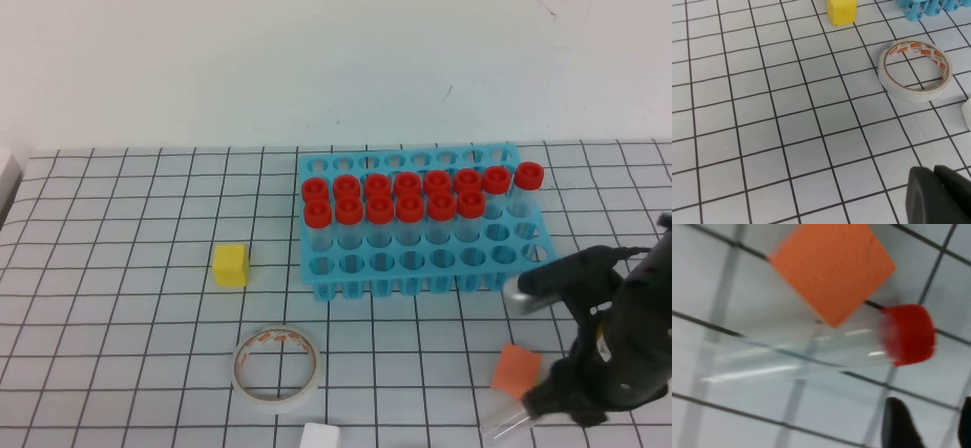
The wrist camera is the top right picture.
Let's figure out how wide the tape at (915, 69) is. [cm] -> about 9.6 cm
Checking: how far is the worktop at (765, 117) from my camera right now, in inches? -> about 14.7 in
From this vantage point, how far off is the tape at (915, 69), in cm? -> about 41.2 cm
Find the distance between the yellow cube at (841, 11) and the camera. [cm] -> about 43.5 cm
